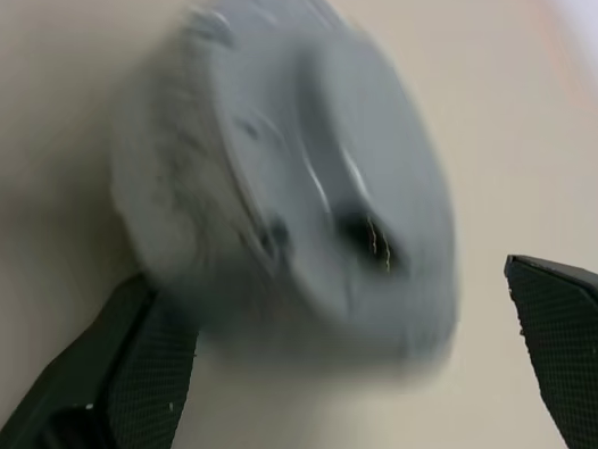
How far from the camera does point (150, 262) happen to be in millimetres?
74

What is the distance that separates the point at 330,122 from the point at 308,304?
2.7 centimetres

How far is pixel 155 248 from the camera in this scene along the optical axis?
74mm

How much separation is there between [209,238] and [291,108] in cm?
2.3

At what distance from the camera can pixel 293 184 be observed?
0.065m

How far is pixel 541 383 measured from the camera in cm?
8.5

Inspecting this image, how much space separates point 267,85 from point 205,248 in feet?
0.087

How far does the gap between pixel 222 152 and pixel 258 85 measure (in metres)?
0.013

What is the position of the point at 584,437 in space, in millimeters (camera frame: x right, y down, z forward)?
(48, 35, 71)

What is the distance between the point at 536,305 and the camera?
3.45 inches

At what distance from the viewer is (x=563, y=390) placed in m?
0.078

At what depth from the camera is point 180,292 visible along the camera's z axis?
7.4 cm

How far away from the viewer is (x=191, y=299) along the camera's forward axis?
0.073 meters

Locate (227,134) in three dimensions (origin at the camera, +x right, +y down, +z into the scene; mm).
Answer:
(-10, -12, 63)
